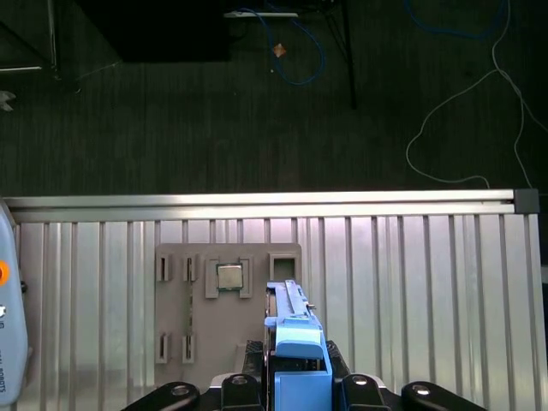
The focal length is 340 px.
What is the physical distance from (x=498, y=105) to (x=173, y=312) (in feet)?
5.053

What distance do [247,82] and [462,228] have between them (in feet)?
3.504

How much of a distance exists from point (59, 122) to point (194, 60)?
22.75 inches

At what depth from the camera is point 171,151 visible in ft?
4.325

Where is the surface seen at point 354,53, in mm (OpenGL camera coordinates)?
(328, 640, -1382)

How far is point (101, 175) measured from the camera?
130.0 cm

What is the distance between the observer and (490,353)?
503 millimetres

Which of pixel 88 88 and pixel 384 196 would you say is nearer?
pixel 384 196

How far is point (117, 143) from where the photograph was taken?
131.0 cm

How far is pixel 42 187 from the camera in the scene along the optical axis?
128.7 cm

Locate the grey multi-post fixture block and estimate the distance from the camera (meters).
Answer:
[224, 311], 0.476 meters

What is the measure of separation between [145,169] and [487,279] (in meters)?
1.178

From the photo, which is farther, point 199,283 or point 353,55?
point 353,55

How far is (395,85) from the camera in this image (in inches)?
54.42

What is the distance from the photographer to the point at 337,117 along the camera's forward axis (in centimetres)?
135.8

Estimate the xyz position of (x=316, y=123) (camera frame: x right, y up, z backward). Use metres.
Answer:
(0.169, 0.342, -1.352)

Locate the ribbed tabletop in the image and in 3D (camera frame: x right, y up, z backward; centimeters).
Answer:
(411, 292), at (20.5, -12.4, -50.2)

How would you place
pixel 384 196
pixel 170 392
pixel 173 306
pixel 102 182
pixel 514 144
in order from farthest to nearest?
1. pixel 514 144
2. pixel 102 182
3. pixel 384 196
4. pixel 173 306
5. pixel 170 392

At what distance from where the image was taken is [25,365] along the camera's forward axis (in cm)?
44.0
